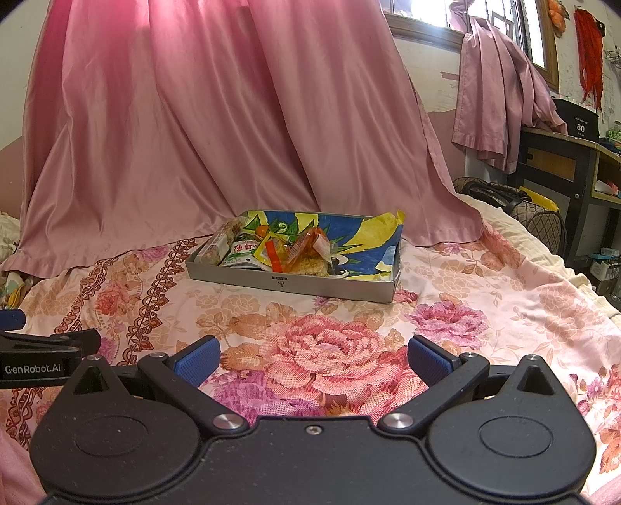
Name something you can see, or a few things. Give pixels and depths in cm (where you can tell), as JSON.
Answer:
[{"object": "shallow grey box", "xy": [287, 284], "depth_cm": 43.1}, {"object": "green-and-white packet", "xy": [241, 251], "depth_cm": 48.5}, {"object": "bag", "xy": [523, 210], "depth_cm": 54.1}, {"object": "dark desk", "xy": [562, 163]}]

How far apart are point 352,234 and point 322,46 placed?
453 millimetres

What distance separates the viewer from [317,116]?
1.948 feet

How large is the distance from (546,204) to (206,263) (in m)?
0.827

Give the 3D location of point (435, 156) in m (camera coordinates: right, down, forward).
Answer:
(0.292, -0.266, 0.616)

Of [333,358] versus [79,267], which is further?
[79,267]

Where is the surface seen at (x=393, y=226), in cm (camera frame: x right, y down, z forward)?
(16.3, -8.3, 56.9)

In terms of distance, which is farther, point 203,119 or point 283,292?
point 203,119

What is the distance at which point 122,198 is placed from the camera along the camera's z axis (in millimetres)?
623

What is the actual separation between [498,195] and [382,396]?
2.069 ft

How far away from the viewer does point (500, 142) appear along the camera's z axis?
2.201 ft

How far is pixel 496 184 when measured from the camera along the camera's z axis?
0.676 metres

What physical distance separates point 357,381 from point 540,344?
0.272 m

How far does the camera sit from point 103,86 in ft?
1.522

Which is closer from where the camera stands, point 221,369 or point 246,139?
point 221,369

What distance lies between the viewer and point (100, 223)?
601mm

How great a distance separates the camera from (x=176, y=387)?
64mm

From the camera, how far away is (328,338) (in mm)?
360
